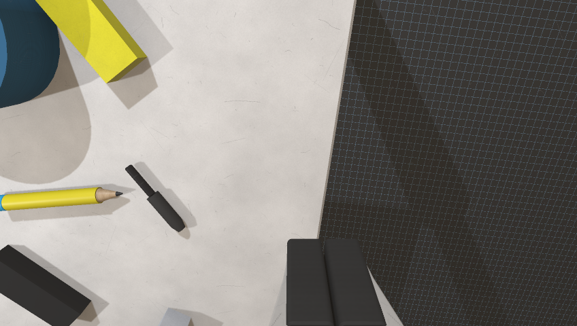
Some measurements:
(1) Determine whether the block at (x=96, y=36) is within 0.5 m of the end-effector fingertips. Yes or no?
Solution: yes
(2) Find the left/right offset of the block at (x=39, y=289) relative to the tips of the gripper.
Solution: 0.232 m to the left
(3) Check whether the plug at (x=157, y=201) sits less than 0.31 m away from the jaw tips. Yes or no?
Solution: yes
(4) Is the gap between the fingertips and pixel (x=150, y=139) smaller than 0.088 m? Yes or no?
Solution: no
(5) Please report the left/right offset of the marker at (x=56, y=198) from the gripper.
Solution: 0.199 m to the left
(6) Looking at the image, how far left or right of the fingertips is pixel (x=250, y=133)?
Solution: 0.042 m to the left
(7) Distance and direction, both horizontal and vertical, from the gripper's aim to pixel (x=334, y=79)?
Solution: 0.022 m to the right; 0.039 m up
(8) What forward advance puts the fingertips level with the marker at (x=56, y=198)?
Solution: approx. 0.154 m
